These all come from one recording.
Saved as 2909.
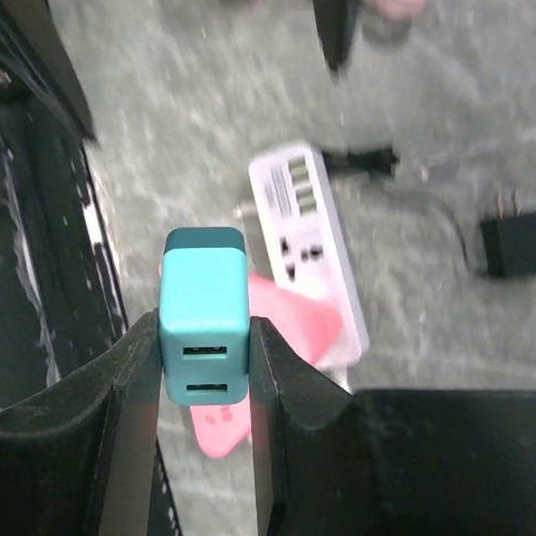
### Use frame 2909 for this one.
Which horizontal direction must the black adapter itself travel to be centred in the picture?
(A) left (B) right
A

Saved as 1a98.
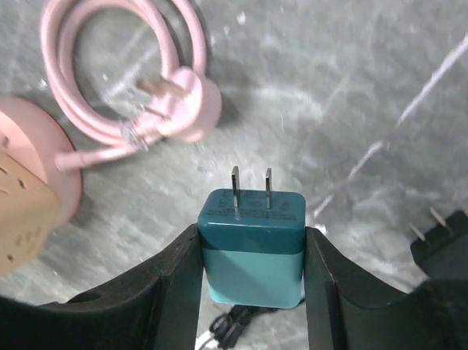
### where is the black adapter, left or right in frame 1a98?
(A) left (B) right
B

